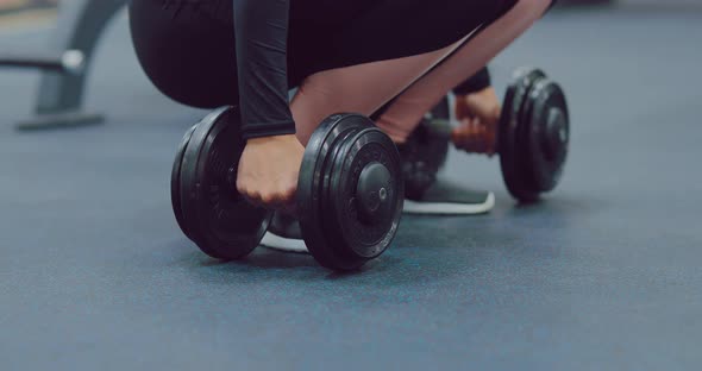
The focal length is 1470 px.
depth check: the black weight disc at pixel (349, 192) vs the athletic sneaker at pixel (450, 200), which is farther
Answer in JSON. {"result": "athletic sneaker"}
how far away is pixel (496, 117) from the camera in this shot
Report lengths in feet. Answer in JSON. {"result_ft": 7.1}
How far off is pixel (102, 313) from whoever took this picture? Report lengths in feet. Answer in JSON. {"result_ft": 5.5}
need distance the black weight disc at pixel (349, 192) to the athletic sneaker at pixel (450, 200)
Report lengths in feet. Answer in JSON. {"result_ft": 1.4}
